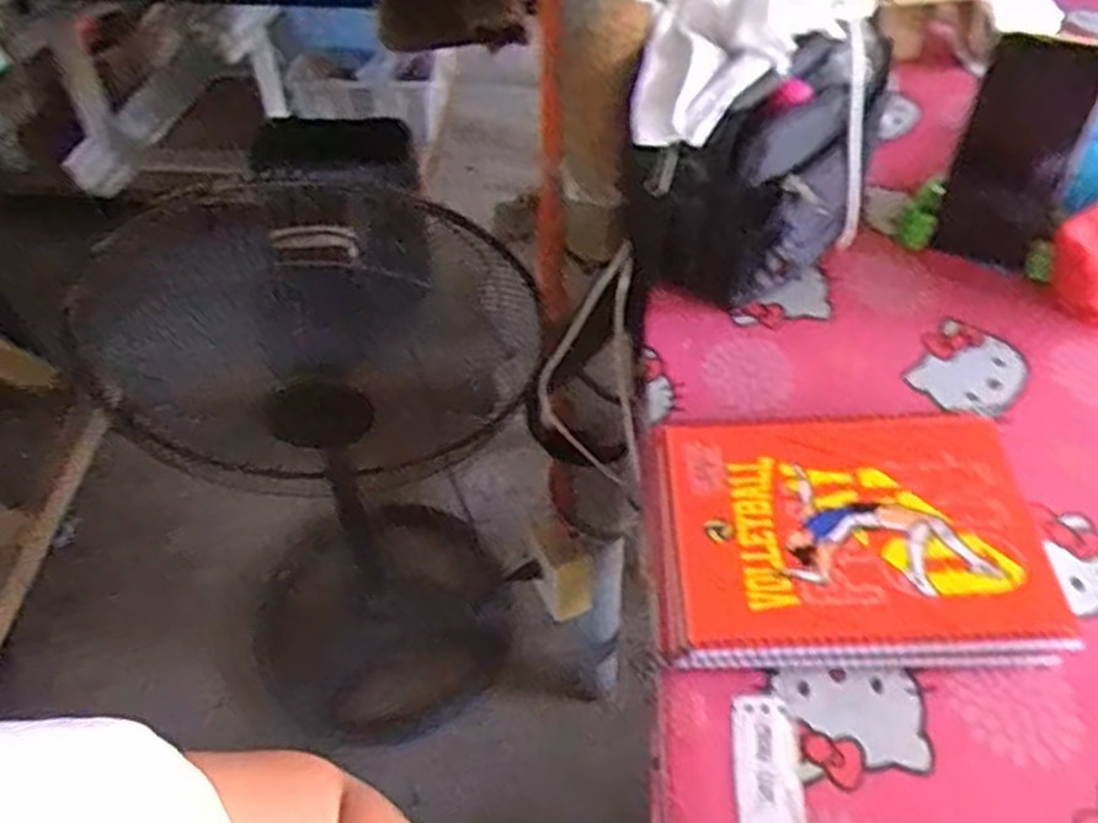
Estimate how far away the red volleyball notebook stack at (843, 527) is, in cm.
51.3
